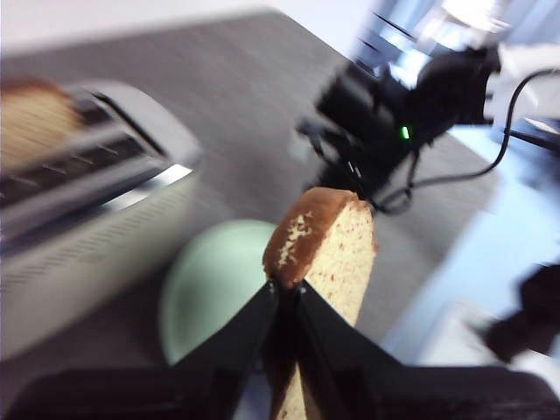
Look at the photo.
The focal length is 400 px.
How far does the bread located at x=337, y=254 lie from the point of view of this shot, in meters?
About 0.14 meters.

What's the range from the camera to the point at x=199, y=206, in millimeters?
About 584 millimeters.

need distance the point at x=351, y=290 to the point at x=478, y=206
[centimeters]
About 72 centimeters.

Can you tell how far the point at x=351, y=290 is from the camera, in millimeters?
About 172 millimeters.

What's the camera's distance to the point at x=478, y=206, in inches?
About 31 inches.

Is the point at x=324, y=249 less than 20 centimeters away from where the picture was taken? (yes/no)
Yes.

